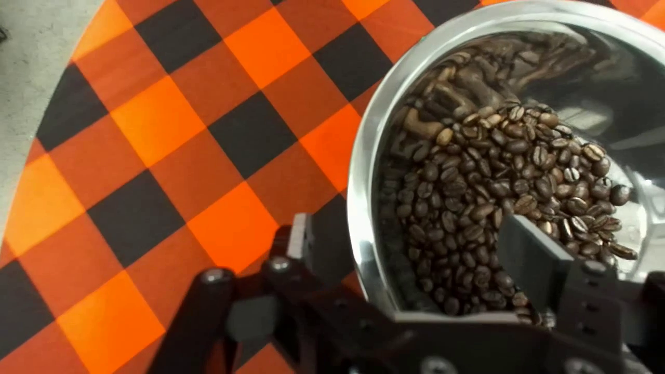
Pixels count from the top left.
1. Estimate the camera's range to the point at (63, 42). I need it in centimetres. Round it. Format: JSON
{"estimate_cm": 95}
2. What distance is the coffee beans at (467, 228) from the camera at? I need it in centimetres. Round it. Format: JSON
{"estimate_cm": 20}
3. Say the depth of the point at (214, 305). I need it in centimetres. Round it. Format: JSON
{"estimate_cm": 10}
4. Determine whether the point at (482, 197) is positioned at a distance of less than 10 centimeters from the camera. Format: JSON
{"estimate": false}
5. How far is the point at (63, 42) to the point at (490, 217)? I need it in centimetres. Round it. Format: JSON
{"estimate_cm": 112}
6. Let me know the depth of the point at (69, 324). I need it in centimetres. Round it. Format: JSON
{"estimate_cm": 20}
